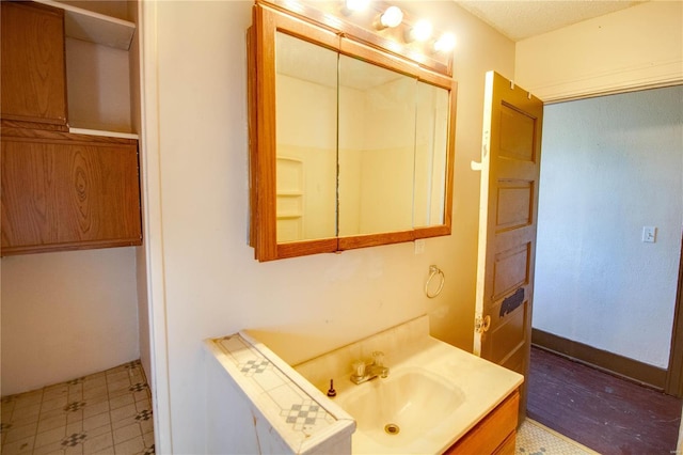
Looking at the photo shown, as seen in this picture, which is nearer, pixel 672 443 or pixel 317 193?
pixel 317 193

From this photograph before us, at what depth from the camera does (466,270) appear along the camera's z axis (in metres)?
1.87

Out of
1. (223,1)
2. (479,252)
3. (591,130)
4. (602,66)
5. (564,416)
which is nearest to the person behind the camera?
(223,1)

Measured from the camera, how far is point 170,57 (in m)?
0.86

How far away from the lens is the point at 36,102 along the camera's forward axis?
2.65ft

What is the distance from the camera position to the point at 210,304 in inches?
38.4

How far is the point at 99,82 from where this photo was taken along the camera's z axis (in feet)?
3.52

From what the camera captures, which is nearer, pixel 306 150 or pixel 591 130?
pixel 306 150

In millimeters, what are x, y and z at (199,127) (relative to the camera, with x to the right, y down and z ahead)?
(-385, -269, 915)

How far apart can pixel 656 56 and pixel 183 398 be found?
2.37 m

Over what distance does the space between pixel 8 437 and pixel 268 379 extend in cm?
71

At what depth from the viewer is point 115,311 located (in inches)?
45.4

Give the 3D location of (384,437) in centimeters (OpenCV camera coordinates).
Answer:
(15, 72, 117)

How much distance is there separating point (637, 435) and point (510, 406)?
1.40 meters

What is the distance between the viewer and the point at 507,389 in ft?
3.86

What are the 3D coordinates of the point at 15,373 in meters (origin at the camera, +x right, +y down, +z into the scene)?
(-0.94, 0.42, 0.98)

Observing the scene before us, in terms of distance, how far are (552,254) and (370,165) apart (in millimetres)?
2260

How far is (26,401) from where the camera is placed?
0.98 meters

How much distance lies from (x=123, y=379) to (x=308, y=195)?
2.89 feet

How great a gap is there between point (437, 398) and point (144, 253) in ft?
3.65

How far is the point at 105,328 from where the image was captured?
114cm

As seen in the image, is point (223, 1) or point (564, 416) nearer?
point (223, 1)

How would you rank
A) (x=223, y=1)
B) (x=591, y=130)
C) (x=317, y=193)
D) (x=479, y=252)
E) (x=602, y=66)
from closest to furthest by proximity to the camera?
(x=223, y=1) → (x=317, y=193) → (x=479, y=252) → (x=602, y=66) → (x=591, y=130)
